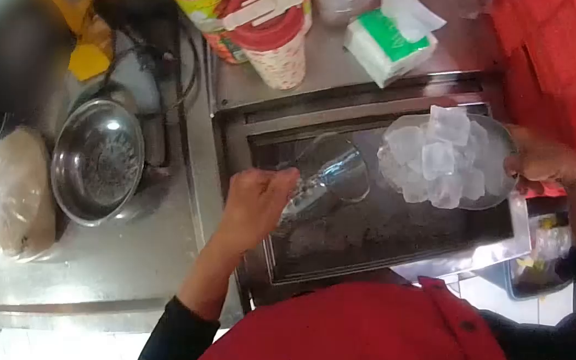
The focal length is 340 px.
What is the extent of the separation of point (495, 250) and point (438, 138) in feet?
0.953

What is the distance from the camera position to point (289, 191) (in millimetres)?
341

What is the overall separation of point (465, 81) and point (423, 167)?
278mm

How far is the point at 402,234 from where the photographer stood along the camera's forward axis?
2.532 feet

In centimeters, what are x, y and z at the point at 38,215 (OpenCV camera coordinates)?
(-44.5, 5.8, 48.1)

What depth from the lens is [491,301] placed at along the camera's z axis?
4.082 ft

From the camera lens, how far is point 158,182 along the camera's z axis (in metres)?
0.541

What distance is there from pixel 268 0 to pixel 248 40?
50 mm

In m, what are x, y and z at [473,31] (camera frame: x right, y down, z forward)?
(0.322, -0.264, 0.488)

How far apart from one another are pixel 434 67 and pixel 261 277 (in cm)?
44.9

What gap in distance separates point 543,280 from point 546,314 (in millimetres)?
563

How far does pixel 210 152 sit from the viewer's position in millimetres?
502

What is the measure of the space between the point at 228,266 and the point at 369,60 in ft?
1.121

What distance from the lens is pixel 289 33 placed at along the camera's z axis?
33.7 centimetres

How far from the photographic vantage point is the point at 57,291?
0.562m

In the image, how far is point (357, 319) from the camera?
23.9 centimetres

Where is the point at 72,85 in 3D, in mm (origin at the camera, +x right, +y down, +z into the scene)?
(-411, -183, 533)

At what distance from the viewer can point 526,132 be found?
12.60 inches
